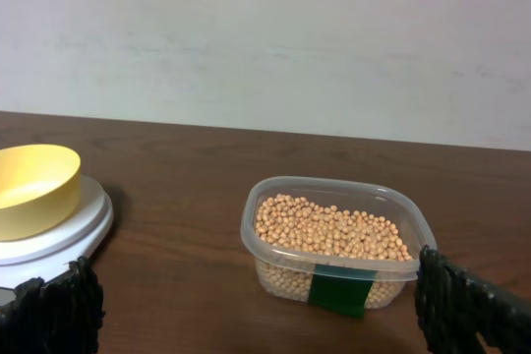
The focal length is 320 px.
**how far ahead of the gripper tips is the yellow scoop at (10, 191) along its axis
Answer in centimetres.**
Approx. 22.6 cm.

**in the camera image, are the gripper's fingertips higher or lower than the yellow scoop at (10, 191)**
In the camera image, the gripper's fingertips appear lower than the yellow scoop at (10, 191).

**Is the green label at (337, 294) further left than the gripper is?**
no

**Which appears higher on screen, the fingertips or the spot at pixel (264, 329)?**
In the image, the fingertips appear higher than the spot at pixel (264, 329).

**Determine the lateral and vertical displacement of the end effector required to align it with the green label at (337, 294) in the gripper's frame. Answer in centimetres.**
The in-plane displacement from the gripper axis to the green label at (337, 294) amounts to 7.2 cm to the right and 12.8 cm down.

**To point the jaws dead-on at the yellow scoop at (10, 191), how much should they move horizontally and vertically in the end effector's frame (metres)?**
Move the gripper 0.257 m to the left and 0.084 m down.

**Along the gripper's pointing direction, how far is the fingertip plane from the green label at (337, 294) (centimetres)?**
12.8 cm or so.

